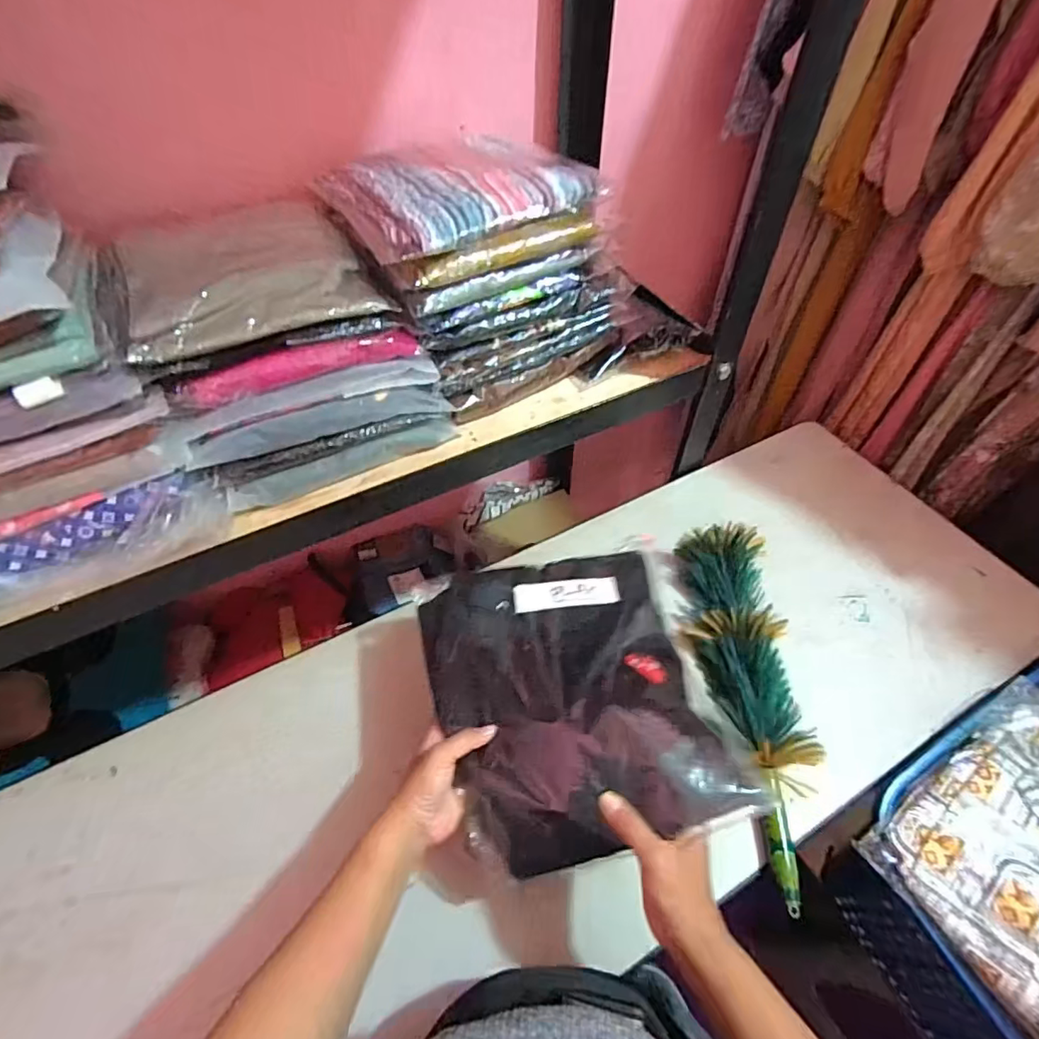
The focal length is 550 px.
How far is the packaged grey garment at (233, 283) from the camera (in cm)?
58.4
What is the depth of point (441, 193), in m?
0.60
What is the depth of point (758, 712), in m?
0.58
